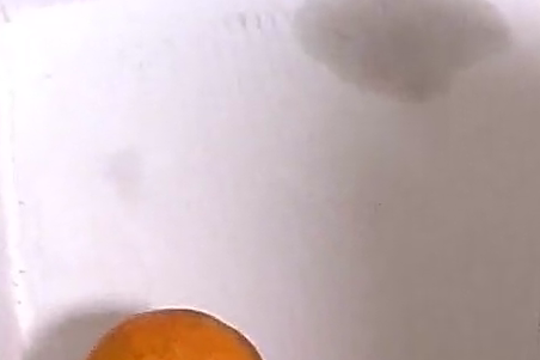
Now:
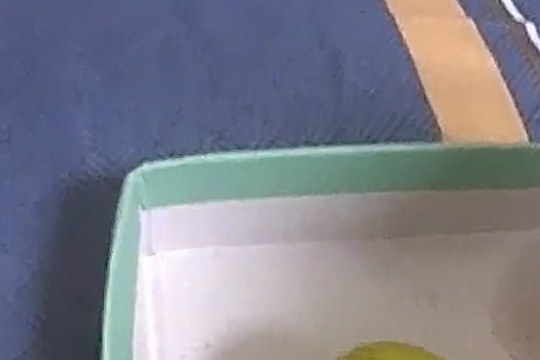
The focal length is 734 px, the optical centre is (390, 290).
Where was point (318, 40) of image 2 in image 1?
out of view
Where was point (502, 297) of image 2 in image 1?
[306, 13]
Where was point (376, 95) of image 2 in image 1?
out of view
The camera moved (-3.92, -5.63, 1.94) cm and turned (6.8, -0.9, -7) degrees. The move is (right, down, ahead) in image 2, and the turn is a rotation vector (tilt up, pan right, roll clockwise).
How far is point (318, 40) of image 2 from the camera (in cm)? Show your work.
In image 1: out of view, so can't triangulate
Estimated depth ≈ 20.3 cm
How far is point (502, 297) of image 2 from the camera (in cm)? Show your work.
In image 1: (306, 13)
Lens distortion: too large to triangulate
Estimated depth ≈ 17.8 cm
